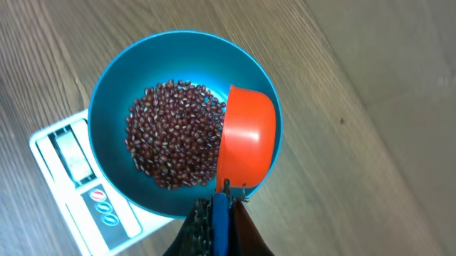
Which side of centre, right or left, is the only one the part of the scale seen at (108, 222) is absent from?
A: left B: right
B
Someone sharing the camera's viewpoint is told to glance toward the scale seen at (108, 222). With 12 o'clock straight ahead, should they glance nearer 9 o'clock or 3 o'clock?
A: 3 o'clock B: 9 o'clock
B
